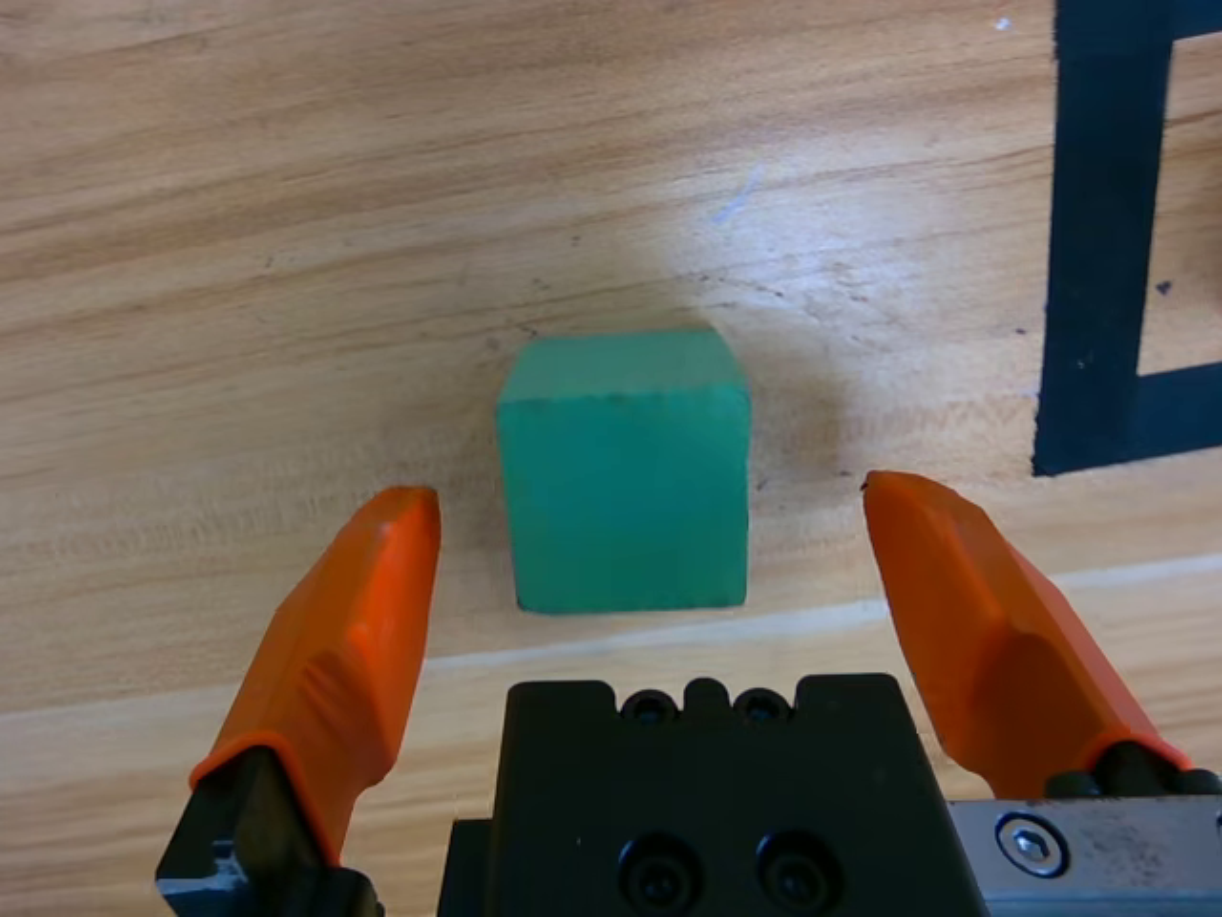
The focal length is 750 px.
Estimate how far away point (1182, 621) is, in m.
0.179
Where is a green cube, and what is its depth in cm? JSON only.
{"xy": [621, 428], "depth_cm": 11.9}
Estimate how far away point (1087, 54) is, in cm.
13.2
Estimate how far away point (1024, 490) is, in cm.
16.6
